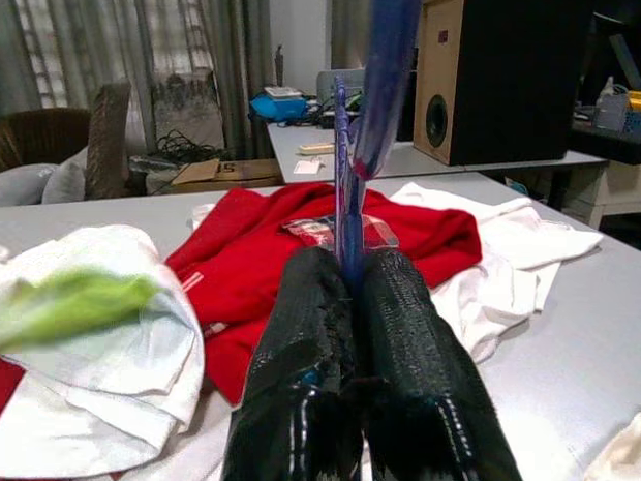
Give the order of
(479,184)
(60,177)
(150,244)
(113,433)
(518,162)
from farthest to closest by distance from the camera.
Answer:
(60,177) → (518,162) → (479,184) → (150,244) → (113,433)

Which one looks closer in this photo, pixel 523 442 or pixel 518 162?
pixel 523 442

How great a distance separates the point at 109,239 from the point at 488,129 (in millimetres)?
793

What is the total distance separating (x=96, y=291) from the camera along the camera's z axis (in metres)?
0.268

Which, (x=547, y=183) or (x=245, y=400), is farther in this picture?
(x=547, y=183)

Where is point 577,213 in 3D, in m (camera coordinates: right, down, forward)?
(0.604, -0.063, 0.980)

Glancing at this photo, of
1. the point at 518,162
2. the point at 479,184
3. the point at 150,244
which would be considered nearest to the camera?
the point at 150,244

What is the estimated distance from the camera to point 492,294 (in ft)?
1.265

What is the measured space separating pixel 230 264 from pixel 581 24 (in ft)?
2.842

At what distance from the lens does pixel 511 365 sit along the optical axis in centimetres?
33.1

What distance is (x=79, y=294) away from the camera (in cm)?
27.2

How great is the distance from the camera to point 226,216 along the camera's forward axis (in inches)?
22.03

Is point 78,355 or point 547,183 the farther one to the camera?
point 547,183

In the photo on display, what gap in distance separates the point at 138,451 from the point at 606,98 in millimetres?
1142

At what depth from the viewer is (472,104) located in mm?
845

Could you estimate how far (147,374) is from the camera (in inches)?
9.97

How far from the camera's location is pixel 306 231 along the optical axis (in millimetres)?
378

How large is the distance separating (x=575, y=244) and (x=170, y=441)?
488 mm

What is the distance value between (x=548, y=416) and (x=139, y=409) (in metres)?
0.266

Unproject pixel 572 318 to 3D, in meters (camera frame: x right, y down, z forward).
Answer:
(0.234, 0.072, 0.388)

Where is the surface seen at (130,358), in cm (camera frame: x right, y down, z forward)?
(-12.0, 7.4, 26.4)

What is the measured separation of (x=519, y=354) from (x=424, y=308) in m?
0.321

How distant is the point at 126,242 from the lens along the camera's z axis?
0.289 m
